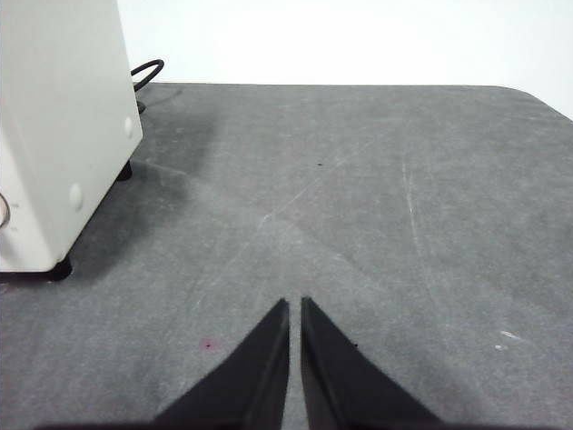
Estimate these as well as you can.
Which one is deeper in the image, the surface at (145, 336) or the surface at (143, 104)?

The surface at (143, 104)

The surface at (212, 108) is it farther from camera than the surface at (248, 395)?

Yes

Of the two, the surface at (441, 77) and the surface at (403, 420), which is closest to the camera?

The surface at (403, 420)

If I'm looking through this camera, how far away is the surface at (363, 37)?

65.0 centimetres

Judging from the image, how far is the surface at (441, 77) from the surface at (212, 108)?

38.8 centimetres

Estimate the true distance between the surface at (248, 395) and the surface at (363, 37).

66.9 centimetres

